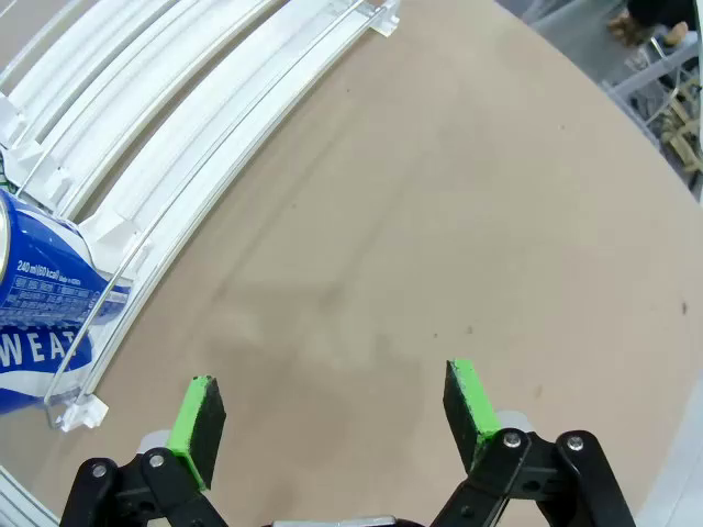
the blue can at (x=33, y=295) depth value: 121mm
viewer distance to point (x=271, y=427): 237mm
distance from camera to point (x=30, y=119): 217mm
point (x=193, y=167) range from camera: 240mm
camera range to point (x=110, y=349): 218mm
